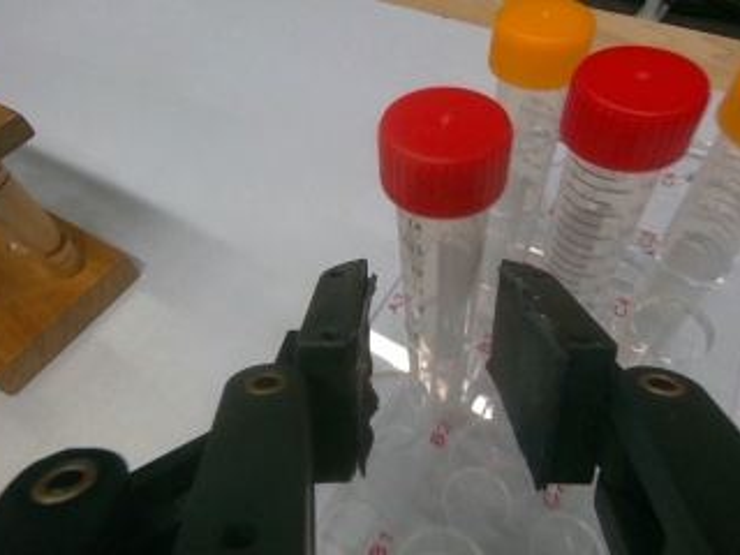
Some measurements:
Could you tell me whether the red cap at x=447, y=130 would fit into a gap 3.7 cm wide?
yes
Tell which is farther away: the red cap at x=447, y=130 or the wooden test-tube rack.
the wooden test-tube rack
